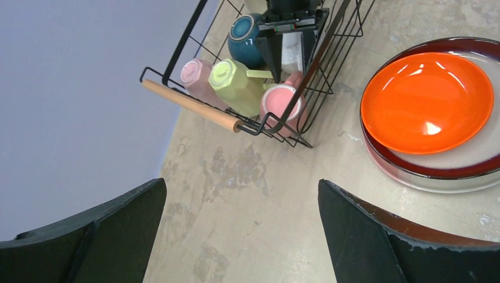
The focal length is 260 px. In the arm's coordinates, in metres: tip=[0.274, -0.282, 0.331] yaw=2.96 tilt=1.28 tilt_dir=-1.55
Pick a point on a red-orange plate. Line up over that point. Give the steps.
Red-orange plate: pixel (427, 99)
Going straight down, the gripper lands at: (359, 221)
Error right in the picture ≈ 0.122 m
Error up in the picture ≈ 0.154 m
Picture right, in the arm's axes = (cos(yaw), sin(yaw)) = (cos(2.96), sin(2.96)) = (-0.984, 0.181)
Picture up, in the arm's axes = (-sin(yaw), cos(yaw)) = (-0.181, -0.984)
Move = error right × picture right + error up × picture up = 0.122 × (-0.984, 0.181) + 0.154 × (-0.181, -0.984) = (-0.148, -0.129) m
New position = tip + move = (0.274, -0.282) + (-0.148, -0.129) = (0.126, -0.411) m
Length of the move = √((-0.148)² + (-0.129)²) = 0.196 m
Lined up to begin with (within 0.02 m)? 0.196 ≥ 0.02, so no
